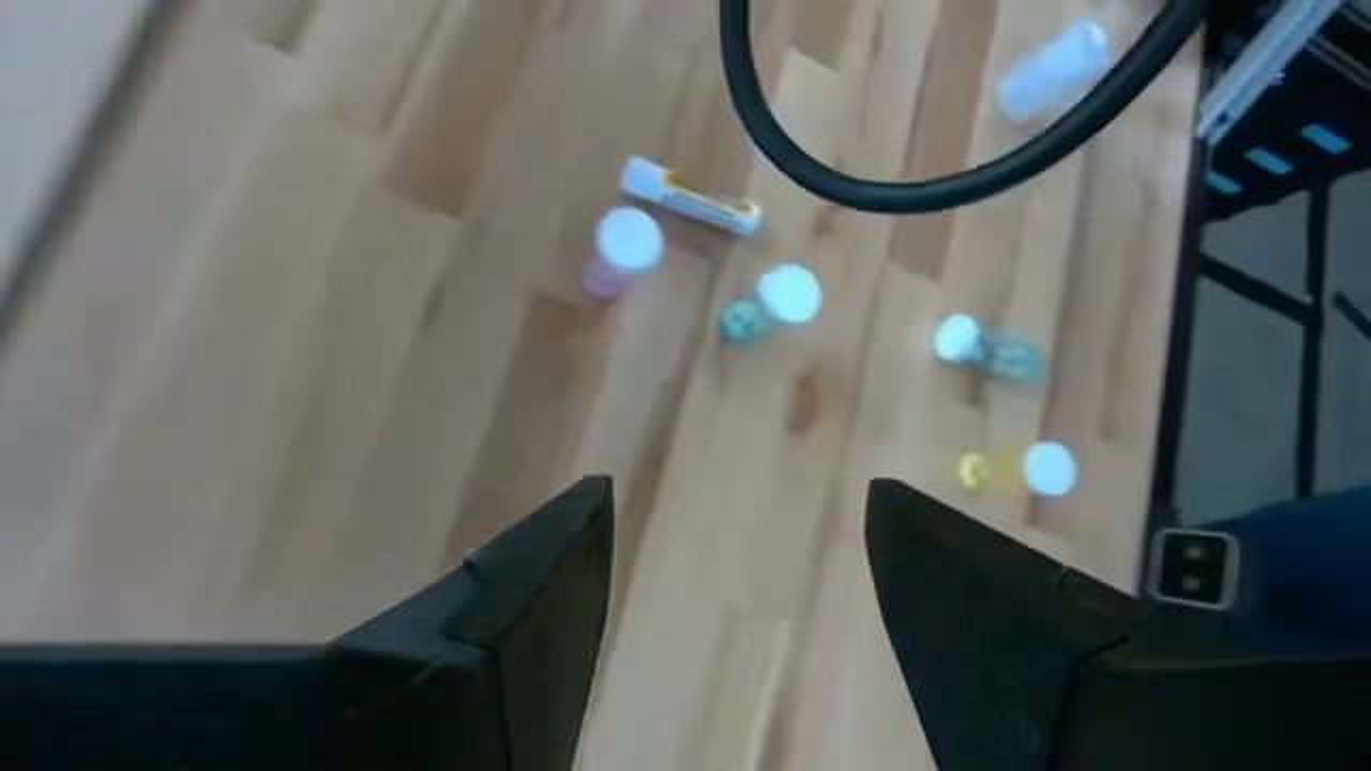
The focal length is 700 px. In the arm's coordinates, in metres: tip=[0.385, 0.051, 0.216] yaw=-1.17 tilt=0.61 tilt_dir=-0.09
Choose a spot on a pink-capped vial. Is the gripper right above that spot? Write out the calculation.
Pink-capped vial: at (630, 243)
Going straight down, the gripper lands at: (559, 515)
Error right in the picture ≈ 0.018 m
Error up in the picture ≈ 0.113 m
Picture right, in the arm's axes = (cos(yaw), sin(yaw)) = (cos(-1.17), sin(-1.17)) = (0.390, -0.921)
Picture up, in the arm's axes = (-sin(yaw), cos(yaw)) = (0.921, 0.390)
Move = error right × picture right + error up × picture up = 0.018 × (0.390, -0.921) + 0.113 × (0.921, 0.390) = (0.111, 0.027) m
Goal = tip + move = (0.385, 0.051) + (0.111, 0.027) = (0.496, 0.078) m
Distance to move = √(0.111² + 0.027²) = 0.114 m
Lined up (within 0.02 m)? 0.114 ≥ 0.02, so no
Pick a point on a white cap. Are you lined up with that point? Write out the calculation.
White cap: at (787, 288)
Going straight down, the gripper lands at: (559, 515)
Error right in the picture ≈ 0.090 m
Error up in the picture ≈ 0.101 m
Picture right, in the arm's axes = (cos(yaw), sin(yaw)) = (cos(-1.17), sin(-1.17)) = (0.390, -0.921)
Picture up, in the arm's axes = (-sin(yaw), cos(yaw)) = (0.921, 0.390)
Move = error right × picture right + error up × picture up = 0.090 × (0.390, -0.921) + 0.101 × (0.921, 0.390) = (0.128, -0.044) m
Goal = tip + move = (0.385, 0.051) + (0.128, -0.044) = (0.513, 0.007) m
Distance to move = √(0.128² + (-0.044)²) = 0.135 m
Lined up (within 0.02 m)? 0.135 ≥ 0.02, so no
